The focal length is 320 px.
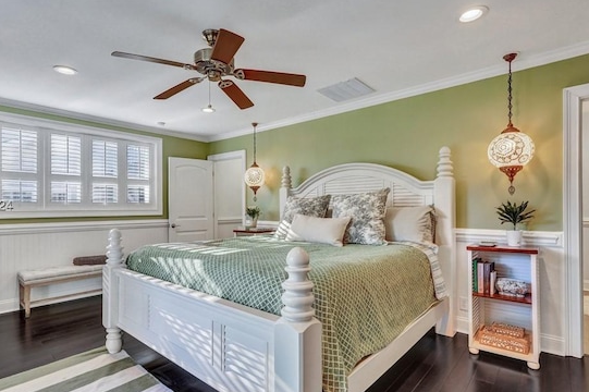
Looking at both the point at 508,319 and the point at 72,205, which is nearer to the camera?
the point at 508,319

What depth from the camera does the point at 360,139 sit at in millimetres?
3850

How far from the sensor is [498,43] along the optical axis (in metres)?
2.53

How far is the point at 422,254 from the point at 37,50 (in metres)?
3.42

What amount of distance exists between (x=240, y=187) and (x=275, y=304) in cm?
441

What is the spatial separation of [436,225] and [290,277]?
2.25 m

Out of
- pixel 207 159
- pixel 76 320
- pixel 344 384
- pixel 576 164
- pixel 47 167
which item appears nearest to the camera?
pixel 344 384

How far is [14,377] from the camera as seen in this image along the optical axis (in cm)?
208

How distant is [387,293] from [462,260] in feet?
4.95

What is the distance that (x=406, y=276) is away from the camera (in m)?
2.29

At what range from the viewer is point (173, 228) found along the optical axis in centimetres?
503

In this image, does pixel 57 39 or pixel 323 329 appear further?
pixel 57 39

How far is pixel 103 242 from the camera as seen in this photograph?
14.1ft

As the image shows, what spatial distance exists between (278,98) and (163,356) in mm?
2760

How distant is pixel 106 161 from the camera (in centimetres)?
438

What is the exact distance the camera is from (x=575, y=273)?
8.49 feet

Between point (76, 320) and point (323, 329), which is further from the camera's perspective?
point (76, 320)

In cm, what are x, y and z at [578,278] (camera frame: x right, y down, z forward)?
(216, 63, 258)

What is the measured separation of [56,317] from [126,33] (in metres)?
2.97

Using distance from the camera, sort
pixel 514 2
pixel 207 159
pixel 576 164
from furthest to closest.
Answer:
1. pixel 207 159
2. pixel 576 164
3. pixel 514 2

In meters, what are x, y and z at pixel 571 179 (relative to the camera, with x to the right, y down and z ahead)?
(2.12, -0.12, 2.62)

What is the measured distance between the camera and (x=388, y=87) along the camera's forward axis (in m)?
3.40

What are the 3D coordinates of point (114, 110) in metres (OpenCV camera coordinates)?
(-2.24, -1.06, 3.94)
